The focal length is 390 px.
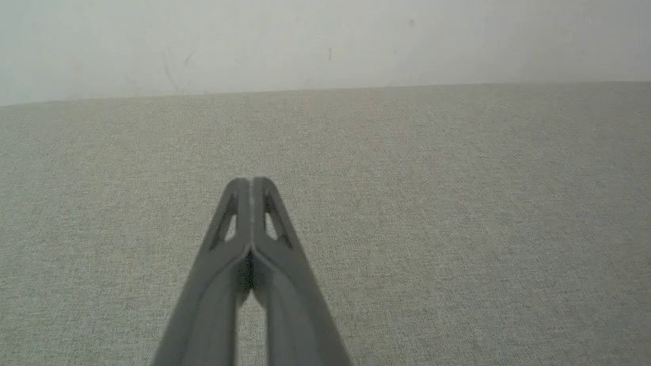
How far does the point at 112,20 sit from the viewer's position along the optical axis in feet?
1.701

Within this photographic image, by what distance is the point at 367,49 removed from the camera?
634 millimetres

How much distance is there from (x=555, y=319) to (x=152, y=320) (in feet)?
0.775

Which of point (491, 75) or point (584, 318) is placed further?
point (491, 75)

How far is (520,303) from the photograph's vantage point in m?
0.263

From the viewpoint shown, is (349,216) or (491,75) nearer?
(349,216)

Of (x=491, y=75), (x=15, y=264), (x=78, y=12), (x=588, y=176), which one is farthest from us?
(x=491, y=75)

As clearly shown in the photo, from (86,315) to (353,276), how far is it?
164mm

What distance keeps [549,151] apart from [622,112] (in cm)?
16.4

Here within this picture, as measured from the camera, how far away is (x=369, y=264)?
0.269 meters

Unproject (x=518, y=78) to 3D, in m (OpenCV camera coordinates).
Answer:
(0.337, -0.187, 0.726)

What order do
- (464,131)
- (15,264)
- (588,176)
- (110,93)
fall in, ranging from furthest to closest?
(110,93) > (464,131) > (588,176) > (15,264)

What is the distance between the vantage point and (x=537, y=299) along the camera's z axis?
267 mm

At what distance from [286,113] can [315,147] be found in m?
0.080

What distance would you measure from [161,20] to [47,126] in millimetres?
245

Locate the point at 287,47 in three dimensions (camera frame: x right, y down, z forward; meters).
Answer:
(-0.060, -0.216, 0.602)

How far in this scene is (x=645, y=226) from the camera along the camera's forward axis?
32.3 centimetres

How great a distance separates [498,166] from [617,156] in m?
0.123

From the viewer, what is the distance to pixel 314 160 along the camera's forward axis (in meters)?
0.349

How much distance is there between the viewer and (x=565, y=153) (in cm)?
38.9

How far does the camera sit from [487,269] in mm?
277

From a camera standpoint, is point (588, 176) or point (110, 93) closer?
point (588, 176)

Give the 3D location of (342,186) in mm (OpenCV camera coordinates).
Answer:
(13, 2, 323)
